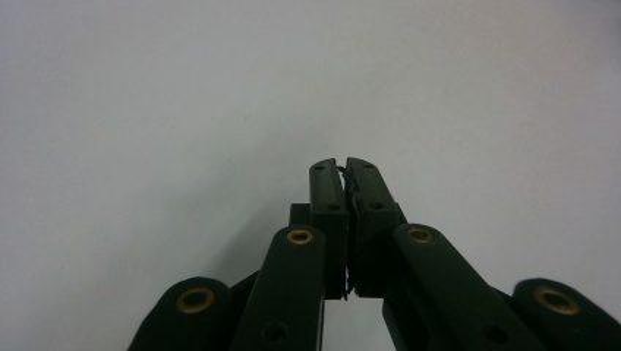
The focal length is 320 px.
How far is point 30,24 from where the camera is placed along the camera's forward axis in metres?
0.20

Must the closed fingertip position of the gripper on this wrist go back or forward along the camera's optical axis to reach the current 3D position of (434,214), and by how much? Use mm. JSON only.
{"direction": "forward", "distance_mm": 46}

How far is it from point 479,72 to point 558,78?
52 millimetres

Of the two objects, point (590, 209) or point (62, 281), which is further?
point (590, 209)

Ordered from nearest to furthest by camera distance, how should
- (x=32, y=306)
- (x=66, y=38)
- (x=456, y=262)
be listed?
(x=456, y=262), (x=32, y=306), (x=66, y=38)

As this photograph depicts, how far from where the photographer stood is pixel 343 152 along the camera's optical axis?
0.17m

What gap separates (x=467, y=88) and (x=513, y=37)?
0.204 feet

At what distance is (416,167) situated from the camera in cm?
17.0

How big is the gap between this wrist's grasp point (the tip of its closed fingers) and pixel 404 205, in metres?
0.06

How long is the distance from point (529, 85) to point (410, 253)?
188 millimetres

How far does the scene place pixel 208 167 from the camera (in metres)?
0.16

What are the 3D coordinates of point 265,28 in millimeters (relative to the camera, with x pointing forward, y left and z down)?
(206, 29, -96)

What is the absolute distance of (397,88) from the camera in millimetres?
191

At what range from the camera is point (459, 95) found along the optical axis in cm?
19.1

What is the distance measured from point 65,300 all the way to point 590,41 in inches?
13.44

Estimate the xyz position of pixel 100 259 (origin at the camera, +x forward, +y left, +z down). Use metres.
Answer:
(0.142, 0.095, 0.038)

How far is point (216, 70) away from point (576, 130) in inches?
8.49

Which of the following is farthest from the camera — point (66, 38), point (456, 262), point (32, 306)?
point (66, 38)

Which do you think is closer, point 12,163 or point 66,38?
point 12,163

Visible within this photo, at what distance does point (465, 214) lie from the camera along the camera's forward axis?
0.16 meters

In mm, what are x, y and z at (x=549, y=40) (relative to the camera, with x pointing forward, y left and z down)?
(216, -164, -93)

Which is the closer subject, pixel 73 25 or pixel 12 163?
pixel 12 163

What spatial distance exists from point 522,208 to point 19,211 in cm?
24.7

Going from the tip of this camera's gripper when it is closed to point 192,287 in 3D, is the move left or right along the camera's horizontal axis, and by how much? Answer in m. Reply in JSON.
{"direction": "left", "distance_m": 0.033}

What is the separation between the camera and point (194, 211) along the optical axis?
15.4 centimetres

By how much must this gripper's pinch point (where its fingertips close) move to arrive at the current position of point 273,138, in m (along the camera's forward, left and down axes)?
(0.059, 0.030, -0.028)

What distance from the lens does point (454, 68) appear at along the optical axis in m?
0.20
